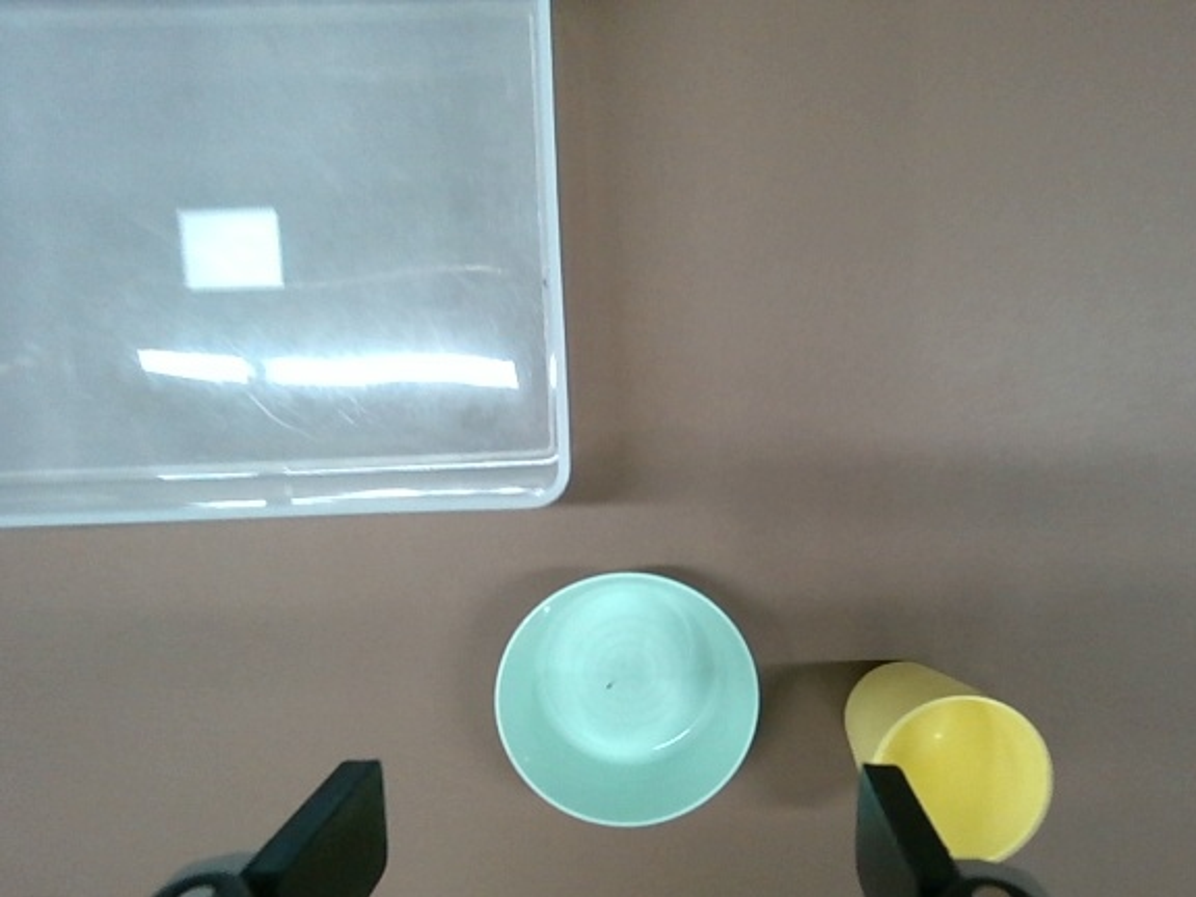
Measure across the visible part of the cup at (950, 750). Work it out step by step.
Real size ≈ 9.9 cm
Opposite edges: (867, 673), (1037, 831)
Size in pixels = sqrt((1037 - 867)^2 + (831 - 673)^2) = 232 px
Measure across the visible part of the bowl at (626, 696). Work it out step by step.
Real size ≈ 11.8 cm
Opposite edges: (535, 791), (717, 609)
Size in pixels = sqrt((717 - 535)^2 + (791 - 609)^2) = 257 px
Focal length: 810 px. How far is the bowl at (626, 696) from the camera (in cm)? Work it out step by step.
Distance = focal length * real size / size in pixels = 810 * 11.8 / 257 = 37.2 cm
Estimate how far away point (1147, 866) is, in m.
0.427
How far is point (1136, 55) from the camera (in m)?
0.382
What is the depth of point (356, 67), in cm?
36.8
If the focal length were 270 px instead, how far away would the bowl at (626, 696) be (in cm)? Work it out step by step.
Distance = focal length * real size / size in pixels = 270 * 11.8 / 257 = 12.4 cm
